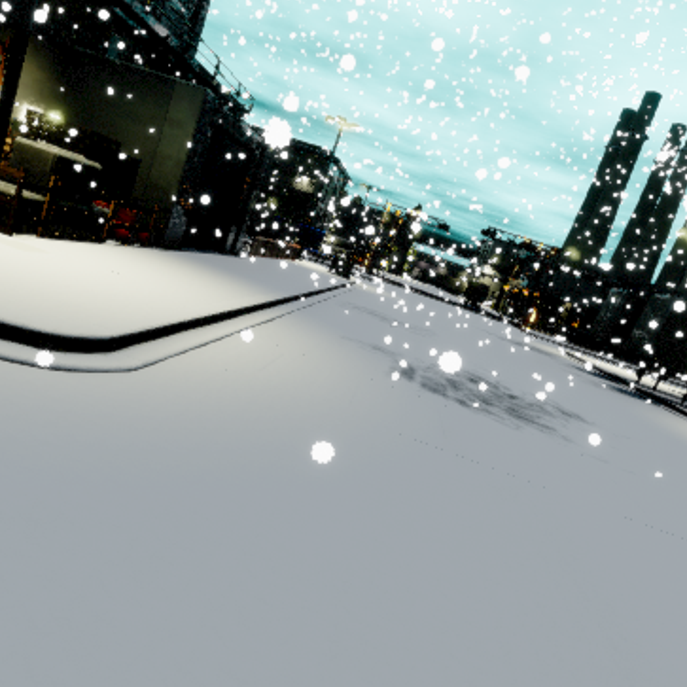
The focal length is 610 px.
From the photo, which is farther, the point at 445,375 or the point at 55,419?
the point at 445,375

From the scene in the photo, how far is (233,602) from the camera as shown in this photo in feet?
10.8

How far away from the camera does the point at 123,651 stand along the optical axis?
2.67 meters

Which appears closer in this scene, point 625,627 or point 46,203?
point 625,627

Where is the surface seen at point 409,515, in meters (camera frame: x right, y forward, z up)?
(0.57, 5.39, -1.53)

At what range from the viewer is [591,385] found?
25.8 m

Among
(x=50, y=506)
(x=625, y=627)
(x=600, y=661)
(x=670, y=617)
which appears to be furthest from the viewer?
(x=670, y=617)

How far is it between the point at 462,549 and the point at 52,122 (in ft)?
57.6

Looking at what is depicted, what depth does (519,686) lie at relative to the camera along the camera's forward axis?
3513mm

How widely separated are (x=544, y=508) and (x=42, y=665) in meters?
5.79

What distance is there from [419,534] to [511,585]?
79 centimetres

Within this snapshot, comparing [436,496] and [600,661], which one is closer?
[600,661]

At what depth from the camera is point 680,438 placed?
18.1 metres

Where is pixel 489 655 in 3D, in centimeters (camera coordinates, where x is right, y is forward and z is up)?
(87, 370, -189)

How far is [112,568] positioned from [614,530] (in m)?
5.89

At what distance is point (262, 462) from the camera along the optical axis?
5.39 metres

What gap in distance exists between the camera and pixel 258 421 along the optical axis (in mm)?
6483

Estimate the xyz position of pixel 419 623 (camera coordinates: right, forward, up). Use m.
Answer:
(0.46, 3.76, -1.74)

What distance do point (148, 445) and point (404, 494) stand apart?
96.9 inches

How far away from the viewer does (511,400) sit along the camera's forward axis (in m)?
14.2

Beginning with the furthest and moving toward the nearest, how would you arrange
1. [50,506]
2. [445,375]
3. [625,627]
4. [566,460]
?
[445,375], [566,460], [625,627], [50,506]

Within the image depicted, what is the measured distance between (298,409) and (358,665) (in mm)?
4378

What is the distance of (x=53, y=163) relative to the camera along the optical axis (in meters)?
12.2
